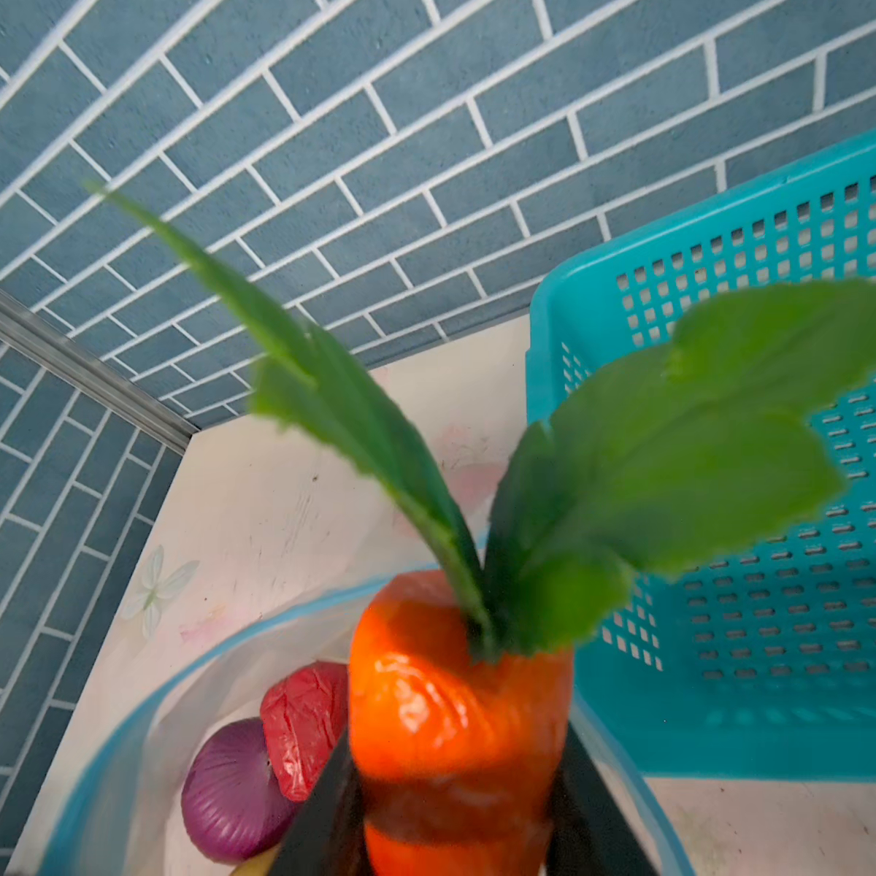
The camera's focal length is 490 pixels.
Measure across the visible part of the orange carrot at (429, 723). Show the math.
True span ≈ 3.3 cm
Edge pixels: (350, 723), (566, 723)
Span in pixels = 566 − 350 = 216 px
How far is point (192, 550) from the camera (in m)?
0.56
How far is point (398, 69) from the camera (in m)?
0.35
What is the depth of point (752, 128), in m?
0.36
